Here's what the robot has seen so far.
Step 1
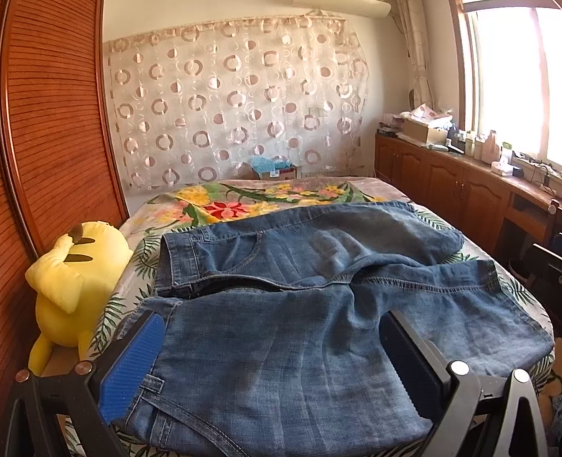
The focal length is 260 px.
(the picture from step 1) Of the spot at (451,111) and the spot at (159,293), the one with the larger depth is the spot at (451,111).
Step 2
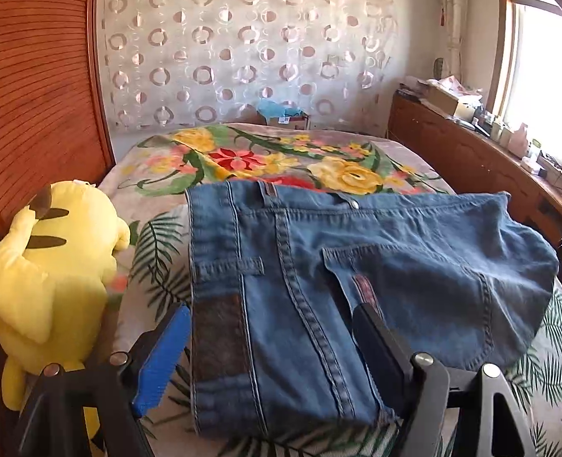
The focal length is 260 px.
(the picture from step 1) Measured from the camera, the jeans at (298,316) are 0.8 feet away.
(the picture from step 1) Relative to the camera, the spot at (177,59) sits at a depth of 5.3 feet.
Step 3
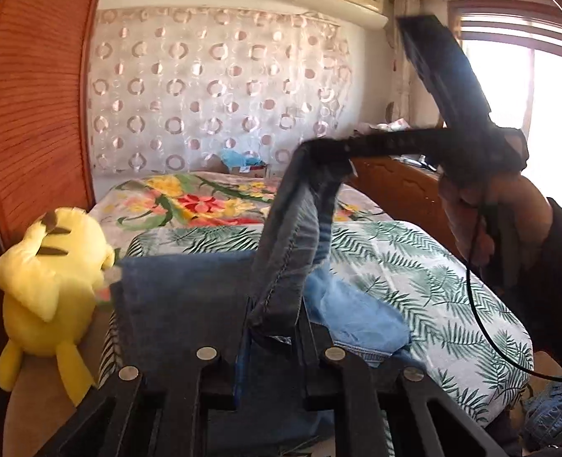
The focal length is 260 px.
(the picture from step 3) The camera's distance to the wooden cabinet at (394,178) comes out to 5.8 feet.
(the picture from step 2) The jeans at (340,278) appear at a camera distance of 0.7 feet.
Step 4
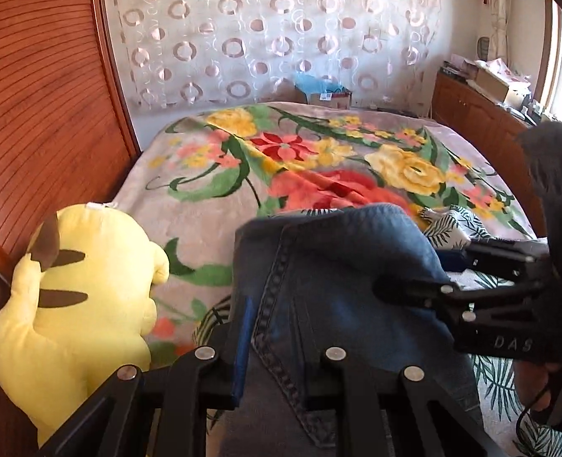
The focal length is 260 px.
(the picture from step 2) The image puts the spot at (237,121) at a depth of 5.8 feet.
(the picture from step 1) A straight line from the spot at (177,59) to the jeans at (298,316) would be 7.0 feet long.
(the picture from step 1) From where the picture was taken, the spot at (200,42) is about 5.2 feet away.
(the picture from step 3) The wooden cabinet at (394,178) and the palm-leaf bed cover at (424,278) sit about 5.1 feet from each other.
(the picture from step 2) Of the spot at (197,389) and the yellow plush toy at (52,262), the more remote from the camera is the yellow plush toy at (52,262).
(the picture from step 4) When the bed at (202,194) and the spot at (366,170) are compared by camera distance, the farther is the spot at (366,170).
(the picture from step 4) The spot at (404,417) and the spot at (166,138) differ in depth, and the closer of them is the spot at (404,417).
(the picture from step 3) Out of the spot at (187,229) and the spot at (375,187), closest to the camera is the spot at (187,229).
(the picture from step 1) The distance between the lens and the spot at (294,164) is 7.0 feet.
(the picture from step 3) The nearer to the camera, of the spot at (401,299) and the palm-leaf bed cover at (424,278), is the spot at (401,299).
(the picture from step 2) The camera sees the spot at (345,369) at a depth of 0.4 feet.
